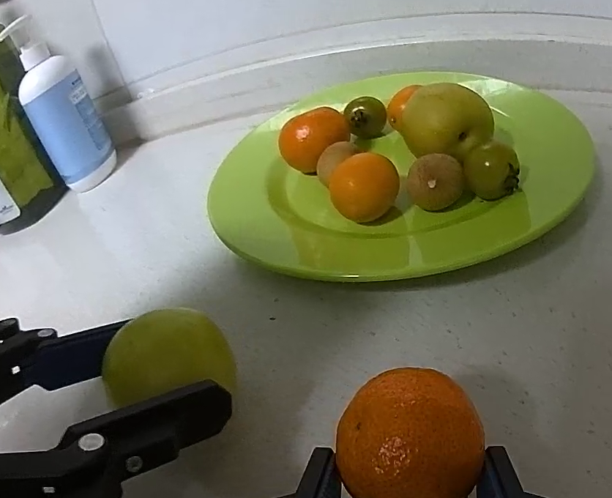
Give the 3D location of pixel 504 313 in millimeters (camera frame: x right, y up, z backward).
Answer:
(79, -25, -168)

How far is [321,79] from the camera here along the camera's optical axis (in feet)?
1.209

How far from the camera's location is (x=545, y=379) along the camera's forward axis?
14.1cm

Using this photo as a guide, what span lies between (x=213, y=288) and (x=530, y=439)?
16.8 centimetres

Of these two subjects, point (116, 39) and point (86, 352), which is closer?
point (86, 352)

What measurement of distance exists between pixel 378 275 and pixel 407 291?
22 mm

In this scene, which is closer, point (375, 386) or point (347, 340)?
point (375, 386)

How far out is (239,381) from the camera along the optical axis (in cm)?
18.3

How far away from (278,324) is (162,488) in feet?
0.287

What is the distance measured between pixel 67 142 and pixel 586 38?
0.444 meters

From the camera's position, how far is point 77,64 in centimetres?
41.9

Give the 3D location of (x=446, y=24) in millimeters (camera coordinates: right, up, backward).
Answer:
(99, 185, -319)

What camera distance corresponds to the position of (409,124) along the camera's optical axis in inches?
9.09

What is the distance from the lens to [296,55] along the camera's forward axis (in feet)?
1.209

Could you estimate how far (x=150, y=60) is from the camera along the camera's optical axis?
40.6cm

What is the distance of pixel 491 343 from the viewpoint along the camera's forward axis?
6.27 inches

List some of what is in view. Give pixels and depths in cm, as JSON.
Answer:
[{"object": "apple", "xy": [168, 354], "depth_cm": 13.9}, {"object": "orange", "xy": [410, 442], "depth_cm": 9.3}, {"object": "white-blue pump bottle", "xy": [62, 120], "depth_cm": 36.1}]

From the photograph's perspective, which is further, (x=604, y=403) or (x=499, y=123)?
(x=499, y=123)
